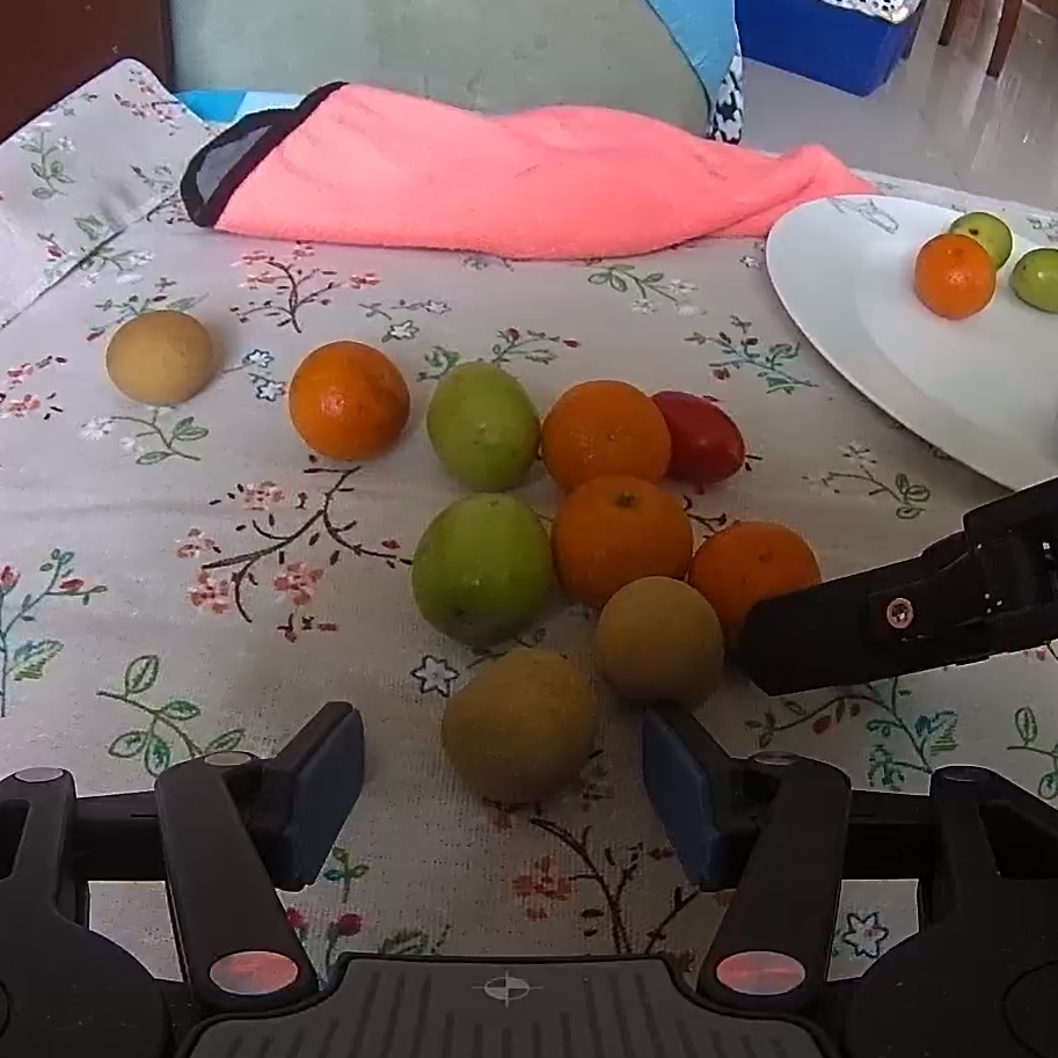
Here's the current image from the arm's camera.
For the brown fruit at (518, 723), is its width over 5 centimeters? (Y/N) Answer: N.
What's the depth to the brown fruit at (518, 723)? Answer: 152 millimeters.
